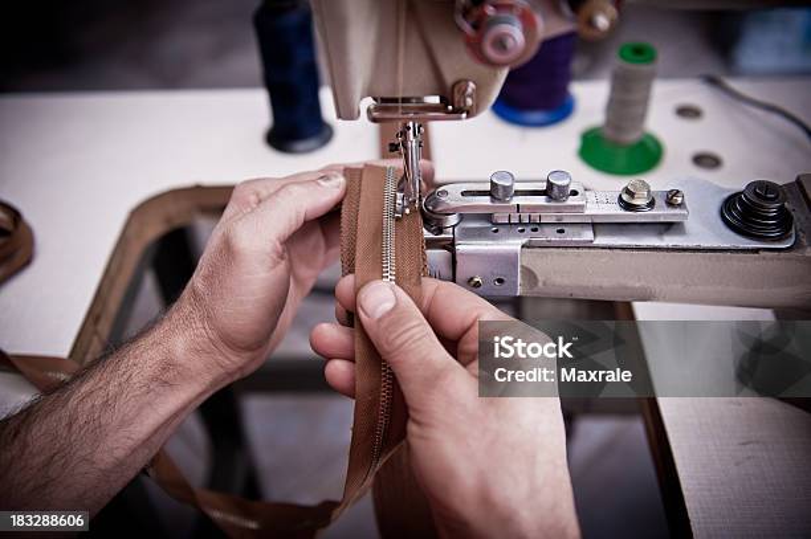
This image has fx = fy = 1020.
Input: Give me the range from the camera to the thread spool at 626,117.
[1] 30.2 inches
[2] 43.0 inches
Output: [1] 30.2 inches
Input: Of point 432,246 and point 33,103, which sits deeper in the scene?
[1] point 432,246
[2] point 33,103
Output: [2] point 33,103
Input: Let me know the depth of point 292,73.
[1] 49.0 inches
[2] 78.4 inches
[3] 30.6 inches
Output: [3] 30.6 inches
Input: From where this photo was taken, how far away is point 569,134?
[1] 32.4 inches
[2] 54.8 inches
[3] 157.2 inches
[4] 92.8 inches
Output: [1] 32.4 inches
